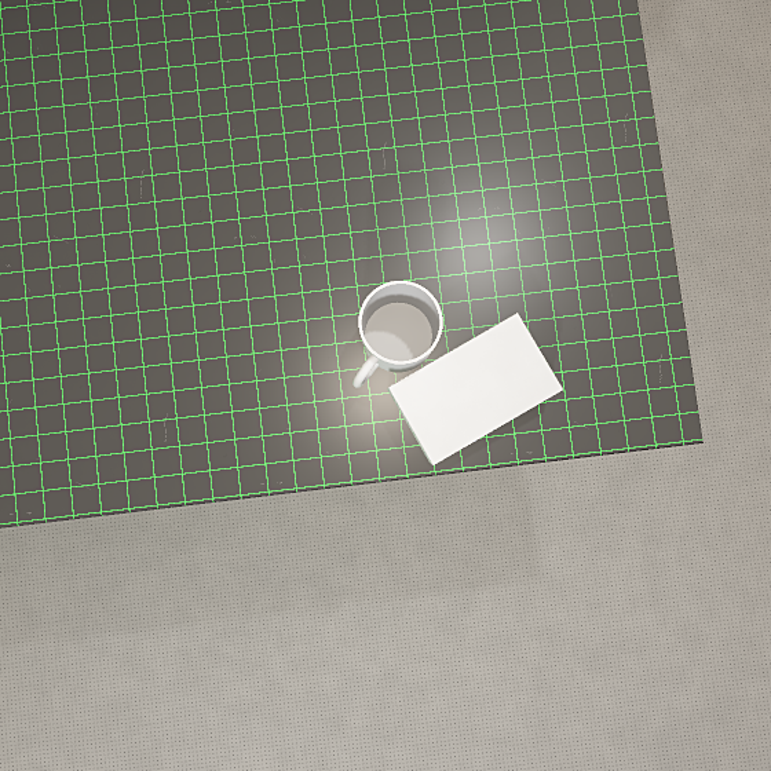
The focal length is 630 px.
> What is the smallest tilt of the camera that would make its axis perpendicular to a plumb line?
about 87°
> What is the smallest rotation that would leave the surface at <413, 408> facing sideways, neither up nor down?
about 90°
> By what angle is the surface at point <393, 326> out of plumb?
about 90°
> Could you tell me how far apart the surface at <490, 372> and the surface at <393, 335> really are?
about 128 millimeters
